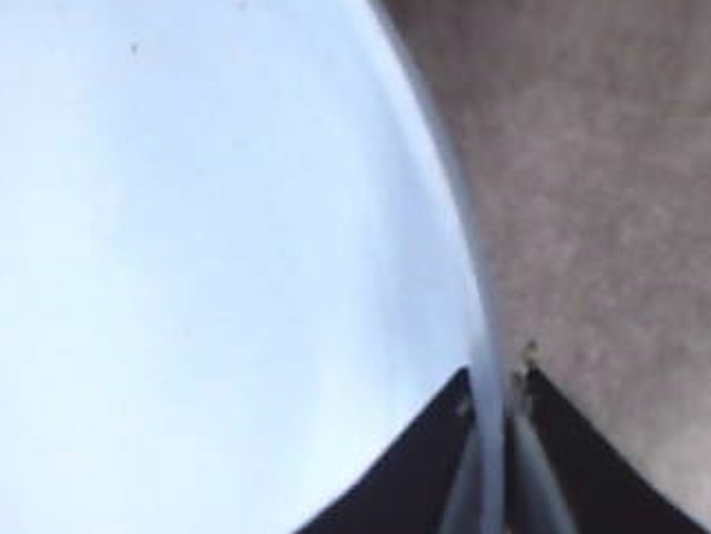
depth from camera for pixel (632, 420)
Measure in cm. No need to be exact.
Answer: 21 cm
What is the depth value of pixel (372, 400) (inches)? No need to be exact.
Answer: 6 in
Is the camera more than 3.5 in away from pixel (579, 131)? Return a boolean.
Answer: true
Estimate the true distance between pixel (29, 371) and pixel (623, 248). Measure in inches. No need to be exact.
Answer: 5 in
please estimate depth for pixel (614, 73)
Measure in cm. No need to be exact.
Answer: 21 cm
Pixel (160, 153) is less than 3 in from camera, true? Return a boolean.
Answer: false
